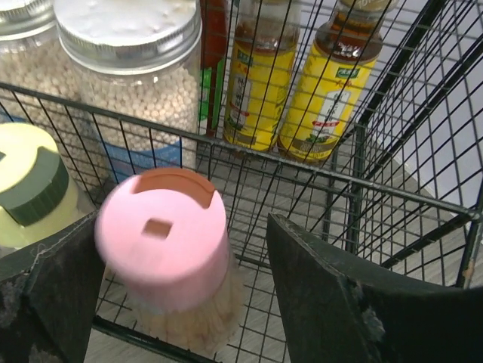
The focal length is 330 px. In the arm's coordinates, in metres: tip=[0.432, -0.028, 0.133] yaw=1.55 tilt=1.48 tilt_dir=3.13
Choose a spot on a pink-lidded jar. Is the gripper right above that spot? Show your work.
Pink-lidded jar: at (160, 227)
Where the gripper would land: (194, 292)
Offset right in the picture ≈ -0.005 m
Offset up in the picture ≈ -0.026 m (measured in the arm's xy plane; from this camera angle, the point appears above the landing spot)
Picture right, in the arm's axes = (cos(yaw), sin(yaw)) = (cos(1.55), sin(1.55)) = (0.021, 1.000)
Picture up, in the arm's axes = (-sin(yaw), cos(yaw)) = (-1.000, 0.021)
Move = offset right × picture right + offset up × picture up = -0.005 × (0.021, 1.000) + (-0.026) × (-1.000, 0.021) = (0.026, -0.006) m
Goal = tip + move = (0.432, -0.028) + (0.026, -0.006) = (0.458, -0.034) m
Distance to move = √(0.026² + (-0.006)²) = 0.027 m
Lined up (within 0.02 m)? 0.027 ≥ 0.02, so no
